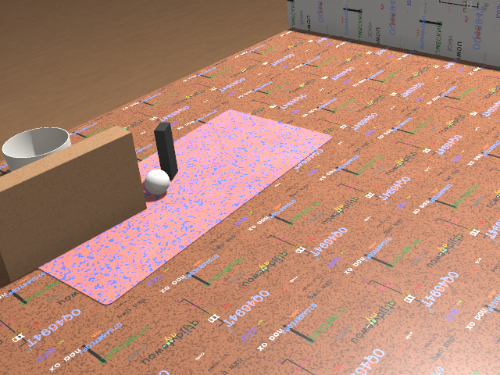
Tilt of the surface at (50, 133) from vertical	1 deg
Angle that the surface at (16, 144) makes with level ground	88 deg
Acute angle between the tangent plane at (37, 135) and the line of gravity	1 deg
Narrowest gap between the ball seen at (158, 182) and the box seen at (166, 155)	1.8cm
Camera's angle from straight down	59 deg
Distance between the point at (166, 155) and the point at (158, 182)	5.7cm
